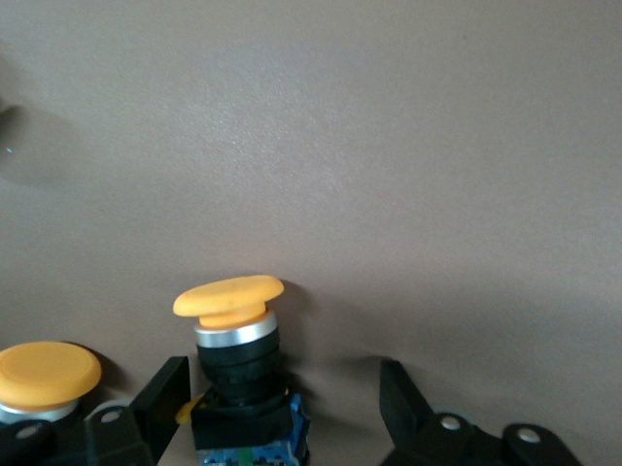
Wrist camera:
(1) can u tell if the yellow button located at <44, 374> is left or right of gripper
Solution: left
